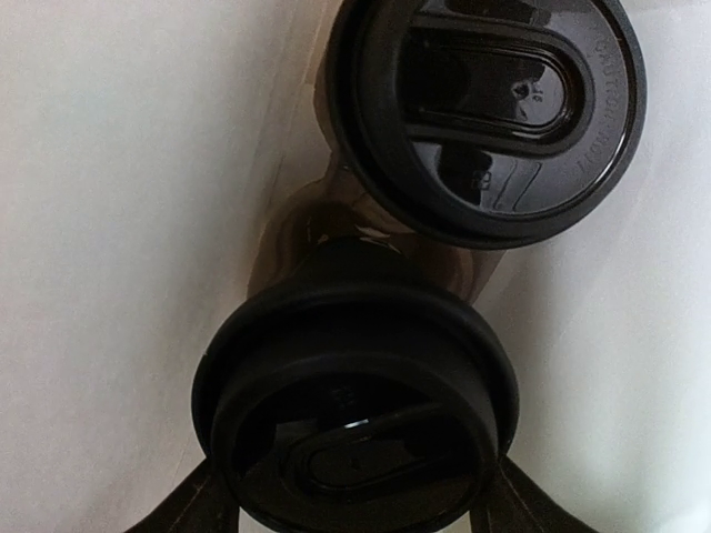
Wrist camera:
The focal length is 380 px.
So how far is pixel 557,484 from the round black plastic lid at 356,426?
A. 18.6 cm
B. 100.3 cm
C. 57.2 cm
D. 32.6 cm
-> A
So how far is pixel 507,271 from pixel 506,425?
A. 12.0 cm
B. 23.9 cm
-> A
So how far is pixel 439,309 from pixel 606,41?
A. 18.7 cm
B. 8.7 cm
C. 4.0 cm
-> B
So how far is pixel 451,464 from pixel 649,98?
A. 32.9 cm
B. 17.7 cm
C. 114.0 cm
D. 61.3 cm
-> B
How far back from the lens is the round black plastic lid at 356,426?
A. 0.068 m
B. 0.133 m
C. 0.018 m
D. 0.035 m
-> A
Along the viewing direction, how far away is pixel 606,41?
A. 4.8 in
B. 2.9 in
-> B
